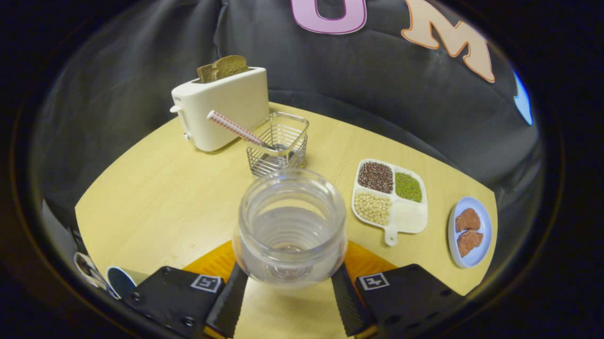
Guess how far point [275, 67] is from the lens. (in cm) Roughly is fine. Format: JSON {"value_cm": 61}
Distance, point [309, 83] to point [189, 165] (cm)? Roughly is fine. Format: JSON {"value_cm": 54}
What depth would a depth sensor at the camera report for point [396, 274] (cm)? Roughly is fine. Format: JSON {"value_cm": 7}
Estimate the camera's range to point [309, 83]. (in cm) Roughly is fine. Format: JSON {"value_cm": 59}
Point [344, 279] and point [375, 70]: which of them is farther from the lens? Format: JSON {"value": "point [375, 70]"}
